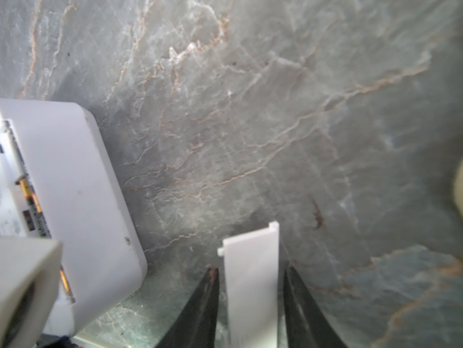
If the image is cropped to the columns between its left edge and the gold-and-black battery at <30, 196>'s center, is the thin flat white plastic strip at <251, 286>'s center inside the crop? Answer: No
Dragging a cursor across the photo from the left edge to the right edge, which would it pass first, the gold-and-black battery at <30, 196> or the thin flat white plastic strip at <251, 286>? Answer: The gold-and-black battery
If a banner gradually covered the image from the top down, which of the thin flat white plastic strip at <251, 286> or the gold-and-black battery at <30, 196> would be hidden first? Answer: The gold-and-black battery
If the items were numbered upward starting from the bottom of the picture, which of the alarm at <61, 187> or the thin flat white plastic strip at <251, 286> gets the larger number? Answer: The alarm
